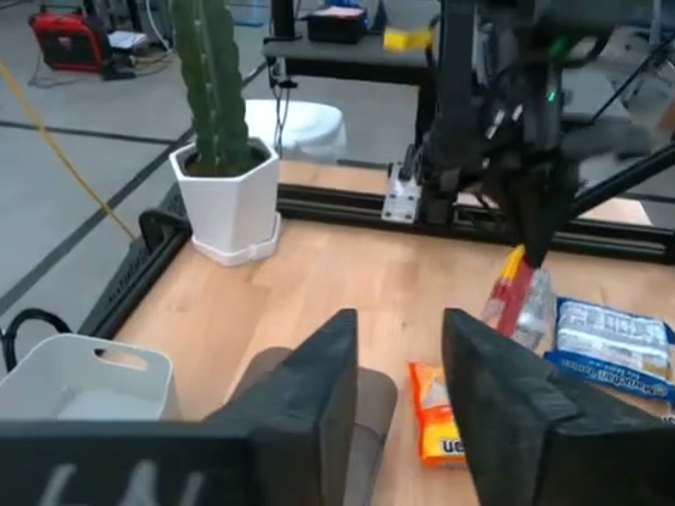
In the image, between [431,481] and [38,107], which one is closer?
[431,481]

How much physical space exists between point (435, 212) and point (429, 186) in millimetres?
41

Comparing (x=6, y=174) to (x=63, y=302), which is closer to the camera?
(x=63, y=302)

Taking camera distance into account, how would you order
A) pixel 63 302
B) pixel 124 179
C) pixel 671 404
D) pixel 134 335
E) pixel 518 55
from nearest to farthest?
pixel 518 55
pixel 671 404
pixel 134 335
pixel 63 302
pixel 124 179

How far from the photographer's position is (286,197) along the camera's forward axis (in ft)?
2.502

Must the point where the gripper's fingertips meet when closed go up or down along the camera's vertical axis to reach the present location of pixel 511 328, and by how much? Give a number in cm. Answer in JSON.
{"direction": "down", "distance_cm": 4.1}

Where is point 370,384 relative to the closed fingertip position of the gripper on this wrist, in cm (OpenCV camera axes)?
(1.5, 10.4, 31.8)

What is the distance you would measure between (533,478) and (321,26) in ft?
3.523

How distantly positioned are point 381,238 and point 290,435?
0.647m

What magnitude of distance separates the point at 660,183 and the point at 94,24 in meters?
4.144

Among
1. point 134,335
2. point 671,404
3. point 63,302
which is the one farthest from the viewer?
point 63,302

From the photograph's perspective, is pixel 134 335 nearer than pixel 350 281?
Yes

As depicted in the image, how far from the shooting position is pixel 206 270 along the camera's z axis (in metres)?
0.643

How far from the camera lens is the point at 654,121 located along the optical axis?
3.025m

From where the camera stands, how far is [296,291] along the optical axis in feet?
2.000

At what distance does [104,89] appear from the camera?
359.4 centimetres

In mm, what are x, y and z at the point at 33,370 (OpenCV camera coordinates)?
(-278, 108, 428)

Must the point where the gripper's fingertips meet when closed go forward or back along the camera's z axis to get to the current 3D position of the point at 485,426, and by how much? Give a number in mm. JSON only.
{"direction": "back", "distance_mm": 27}

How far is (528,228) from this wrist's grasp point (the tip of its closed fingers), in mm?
284

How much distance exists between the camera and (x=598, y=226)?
687 mm

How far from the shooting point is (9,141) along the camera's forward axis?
291.3 cm

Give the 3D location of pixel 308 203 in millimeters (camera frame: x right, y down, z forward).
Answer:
(-46, -81, 750)

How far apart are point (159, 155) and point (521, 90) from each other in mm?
2733

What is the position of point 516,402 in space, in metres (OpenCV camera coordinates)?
(0.028, 0.023, 0.068)

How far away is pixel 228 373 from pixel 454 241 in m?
0.383

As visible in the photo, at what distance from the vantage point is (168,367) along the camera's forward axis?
0.428m

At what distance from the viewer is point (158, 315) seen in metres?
0.577
